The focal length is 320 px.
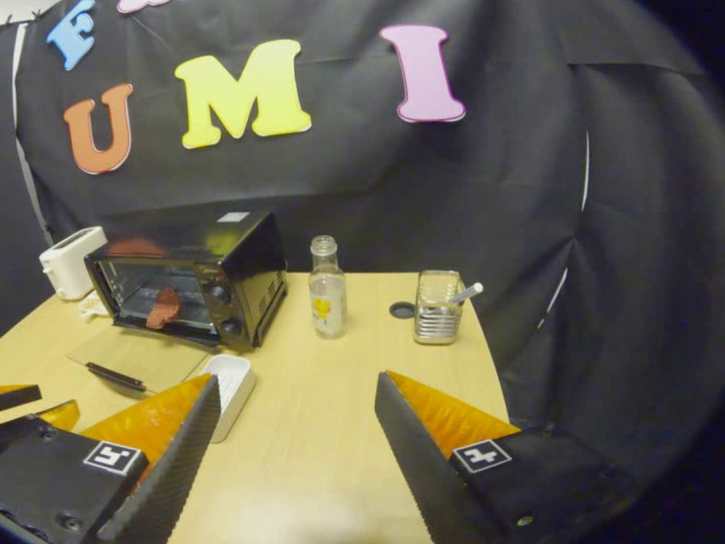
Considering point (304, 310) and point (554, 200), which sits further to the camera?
point (554, 200)

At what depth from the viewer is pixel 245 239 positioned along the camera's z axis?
460 millimetres

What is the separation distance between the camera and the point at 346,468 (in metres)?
0.30

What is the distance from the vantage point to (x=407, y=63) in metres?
0.57

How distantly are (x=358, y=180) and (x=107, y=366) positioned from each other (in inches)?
28.30

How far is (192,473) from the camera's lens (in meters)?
0.08

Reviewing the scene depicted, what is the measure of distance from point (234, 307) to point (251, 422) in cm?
19.3

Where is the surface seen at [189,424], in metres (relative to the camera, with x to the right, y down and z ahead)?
(-0.058, 0.064, 0.088)

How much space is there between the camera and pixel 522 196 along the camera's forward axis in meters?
0.72

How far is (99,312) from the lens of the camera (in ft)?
1.86

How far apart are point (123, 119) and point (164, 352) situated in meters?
0.77

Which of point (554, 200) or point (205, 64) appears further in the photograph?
point (554, 200)

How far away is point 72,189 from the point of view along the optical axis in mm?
718

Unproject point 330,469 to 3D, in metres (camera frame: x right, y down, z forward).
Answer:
(-0.021, 0.261, 0.297)

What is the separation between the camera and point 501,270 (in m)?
0.82

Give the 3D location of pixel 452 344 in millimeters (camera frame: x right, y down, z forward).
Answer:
(153, 133, 493)

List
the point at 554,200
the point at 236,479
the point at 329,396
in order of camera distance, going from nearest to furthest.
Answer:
the point at 236,479 < the point at 329,396 < the point at 554,200

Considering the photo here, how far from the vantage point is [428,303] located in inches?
19.22

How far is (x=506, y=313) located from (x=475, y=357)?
0.51 metres

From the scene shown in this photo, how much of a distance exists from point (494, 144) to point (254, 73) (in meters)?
0.62

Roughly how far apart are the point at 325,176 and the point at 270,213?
0.739ft

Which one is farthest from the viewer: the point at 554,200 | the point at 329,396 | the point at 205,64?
the point at 554,200

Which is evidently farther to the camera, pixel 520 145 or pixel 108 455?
pixel 520 145
